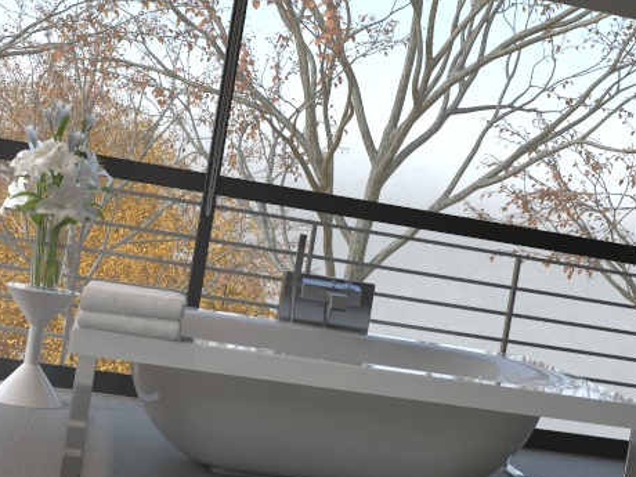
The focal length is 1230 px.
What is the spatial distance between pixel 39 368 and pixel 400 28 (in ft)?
11.8

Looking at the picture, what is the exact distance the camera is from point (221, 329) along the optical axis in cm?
499

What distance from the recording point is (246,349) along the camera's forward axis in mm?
3914

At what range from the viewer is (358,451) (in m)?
4.25

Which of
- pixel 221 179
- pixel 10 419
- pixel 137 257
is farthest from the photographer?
pixel 137 257

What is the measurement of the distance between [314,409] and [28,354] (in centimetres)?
158

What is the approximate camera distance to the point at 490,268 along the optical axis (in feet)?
25.2

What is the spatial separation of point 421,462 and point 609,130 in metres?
4.31

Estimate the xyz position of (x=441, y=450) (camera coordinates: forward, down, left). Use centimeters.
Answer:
(427, 74, -44)

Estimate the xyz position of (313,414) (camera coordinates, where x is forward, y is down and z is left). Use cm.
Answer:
(416, 60, 2)

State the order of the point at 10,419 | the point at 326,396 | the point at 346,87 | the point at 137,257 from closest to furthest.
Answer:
the point at 326,396 < the point at 10,419 < the point at 346,87 < the point at 137,257

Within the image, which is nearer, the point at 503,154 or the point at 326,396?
the point at 326,396

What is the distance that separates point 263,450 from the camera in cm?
423

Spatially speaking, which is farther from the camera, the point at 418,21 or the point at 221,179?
the point at 418,21

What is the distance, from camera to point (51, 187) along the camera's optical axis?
5.03 meters

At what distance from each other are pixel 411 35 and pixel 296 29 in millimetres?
2699

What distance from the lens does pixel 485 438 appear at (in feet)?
14.1

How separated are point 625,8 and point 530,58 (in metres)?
1.93

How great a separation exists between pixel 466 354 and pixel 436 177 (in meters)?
2.64

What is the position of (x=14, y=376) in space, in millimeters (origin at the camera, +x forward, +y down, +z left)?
(5149, 576, 1258)

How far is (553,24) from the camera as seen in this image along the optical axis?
1910 centimetres

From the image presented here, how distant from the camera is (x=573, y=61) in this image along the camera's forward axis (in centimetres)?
804

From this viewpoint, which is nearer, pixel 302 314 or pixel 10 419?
pixel 10 419
